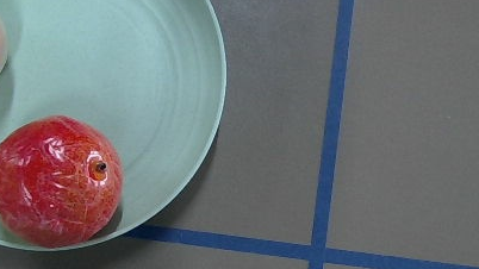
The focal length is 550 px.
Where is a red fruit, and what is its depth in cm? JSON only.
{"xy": [53, 177], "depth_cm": 30.9}
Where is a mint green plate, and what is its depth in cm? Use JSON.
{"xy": [117, 47], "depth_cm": 38.8}
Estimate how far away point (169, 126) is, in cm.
38.0
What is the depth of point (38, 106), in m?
0.386
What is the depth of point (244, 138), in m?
0.386
